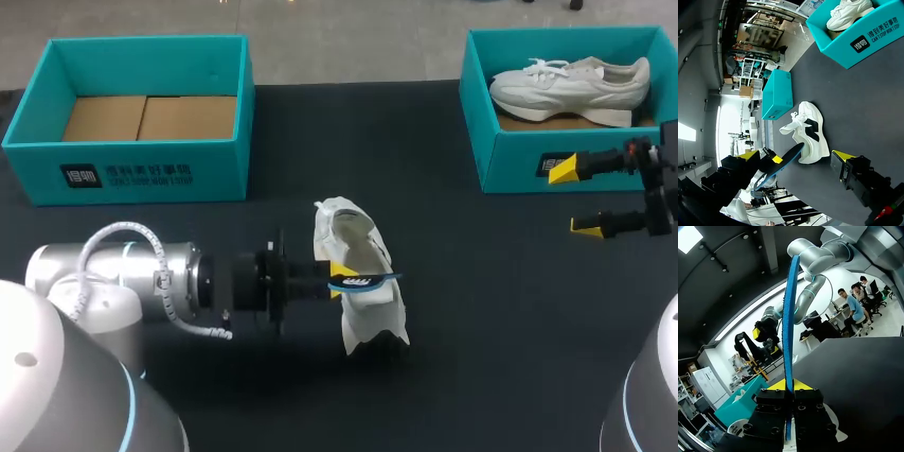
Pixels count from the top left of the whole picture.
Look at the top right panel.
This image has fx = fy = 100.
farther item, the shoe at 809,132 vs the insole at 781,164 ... the shoe
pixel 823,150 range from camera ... 0.353 m
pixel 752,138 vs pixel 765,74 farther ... pixel 765,74
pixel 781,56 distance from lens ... 3.082 m
